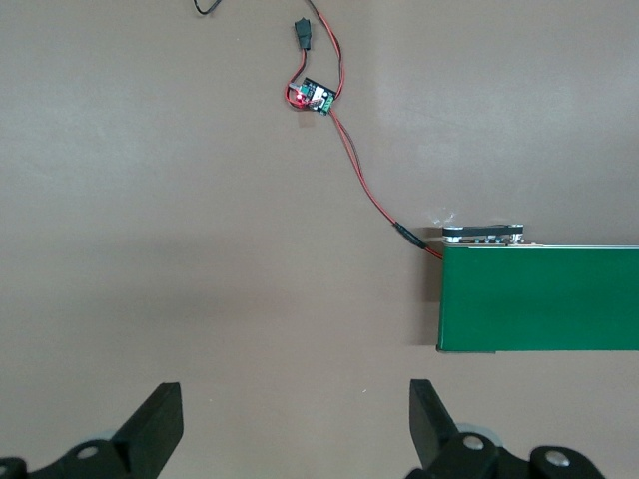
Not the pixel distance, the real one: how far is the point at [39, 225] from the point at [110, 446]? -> 60.9 cm
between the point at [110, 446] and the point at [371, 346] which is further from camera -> the point at [371, 346]
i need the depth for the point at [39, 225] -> 58.0 cm
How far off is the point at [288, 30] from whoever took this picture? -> 53.3 cm
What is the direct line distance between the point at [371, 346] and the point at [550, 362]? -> 29.2 cm
